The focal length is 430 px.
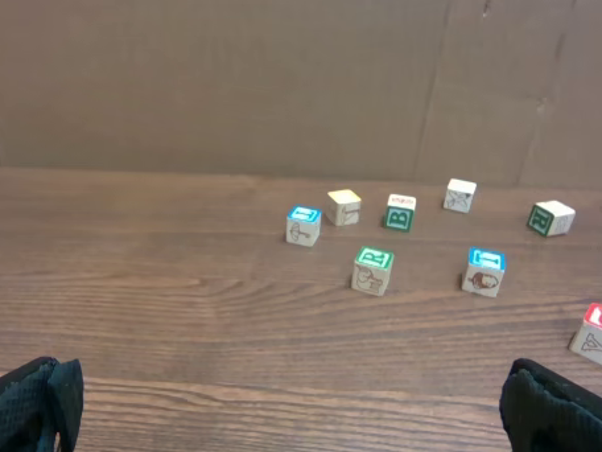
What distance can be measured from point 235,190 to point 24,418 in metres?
0.510

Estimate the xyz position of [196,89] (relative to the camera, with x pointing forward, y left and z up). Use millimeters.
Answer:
(596, 148, 192)

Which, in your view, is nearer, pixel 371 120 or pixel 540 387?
pixel 540 387

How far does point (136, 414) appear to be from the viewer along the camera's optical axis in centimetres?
27.0

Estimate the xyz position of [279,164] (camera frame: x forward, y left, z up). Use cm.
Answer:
(64.4, 3.4, 9.2)

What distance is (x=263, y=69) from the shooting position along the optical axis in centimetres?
57.6

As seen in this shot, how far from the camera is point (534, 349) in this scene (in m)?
0.344

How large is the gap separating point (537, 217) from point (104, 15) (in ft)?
1.969

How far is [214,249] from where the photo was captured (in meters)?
0.448

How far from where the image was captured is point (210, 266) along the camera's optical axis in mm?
420

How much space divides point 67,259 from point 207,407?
0.783 ft

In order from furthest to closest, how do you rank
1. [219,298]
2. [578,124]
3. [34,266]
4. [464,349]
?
[578,124]
[34,266]
[219,298]
[464,349]

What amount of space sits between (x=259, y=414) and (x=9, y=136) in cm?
63.5

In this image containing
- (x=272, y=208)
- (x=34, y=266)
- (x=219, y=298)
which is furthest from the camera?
(x=272, y=208)

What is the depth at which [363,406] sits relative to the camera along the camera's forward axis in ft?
0.945

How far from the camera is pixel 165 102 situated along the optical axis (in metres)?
0.608

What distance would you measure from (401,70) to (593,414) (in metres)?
0.553

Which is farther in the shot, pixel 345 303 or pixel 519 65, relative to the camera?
pixel 519 65

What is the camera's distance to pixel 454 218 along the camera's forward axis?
21.03 inches

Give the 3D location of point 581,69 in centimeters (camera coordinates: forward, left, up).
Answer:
(55.9, -35.1, 19.6)

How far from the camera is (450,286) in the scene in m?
0.412

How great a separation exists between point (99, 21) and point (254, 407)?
53.9cm

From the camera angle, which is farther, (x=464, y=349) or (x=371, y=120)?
(x=371, y=120)
